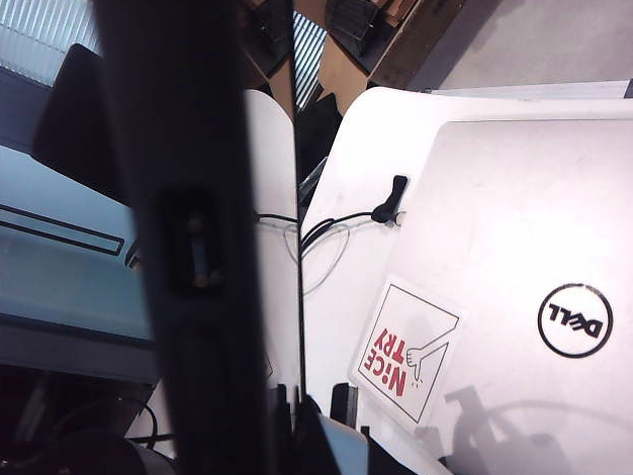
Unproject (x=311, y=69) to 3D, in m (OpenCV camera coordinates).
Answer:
(-0.021, -0.795, 2.173)

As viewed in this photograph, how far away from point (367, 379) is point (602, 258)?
0.639ft

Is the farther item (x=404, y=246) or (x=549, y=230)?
(x=404, y=246)

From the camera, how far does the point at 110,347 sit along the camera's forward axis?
3060 millimetres

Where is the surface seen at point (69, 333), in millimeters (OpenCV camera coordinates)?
(-1589, 615, 2997)

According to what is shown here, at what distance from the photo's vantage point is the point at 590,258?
246 millimetres

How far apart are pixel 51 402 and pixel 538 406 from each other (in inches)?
132.18

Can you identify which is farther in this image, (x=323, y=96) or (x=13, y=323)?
(x=13, y=323)

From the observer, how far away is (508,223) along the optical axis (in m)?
0.295

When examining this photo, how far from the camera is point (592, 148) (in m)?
0.262

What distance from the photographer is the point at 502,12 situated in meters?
1.367

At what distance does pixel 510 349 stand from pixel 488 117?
176mm

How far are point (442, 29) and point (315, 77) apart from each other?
77.7 cm

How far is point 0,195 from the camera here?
2.899 metres

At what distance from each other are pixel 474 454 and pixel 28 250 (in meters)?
3.544

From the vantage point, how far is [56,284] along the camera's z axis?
3123 mm

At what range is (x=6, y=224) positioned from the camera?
3071 millimetres

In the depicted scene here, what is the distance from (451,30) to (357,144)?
4.114 ft

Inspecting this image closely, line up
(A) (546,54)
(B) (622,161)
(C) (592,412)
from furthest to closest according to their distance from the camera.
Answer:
1. (A) (546,54)
2. (B) (622,161)
3. (C) (592,412)

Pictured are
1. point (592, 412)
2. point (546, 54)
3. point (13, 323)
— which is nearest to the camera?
point (592, 412)

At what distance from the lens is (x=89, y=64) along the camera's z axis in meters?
1.327

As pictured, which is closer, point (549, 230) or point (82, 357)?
point (549, 230)

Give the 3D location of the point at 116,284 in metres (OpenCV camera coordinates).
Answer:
(-1.409, 0.332, 3.281)
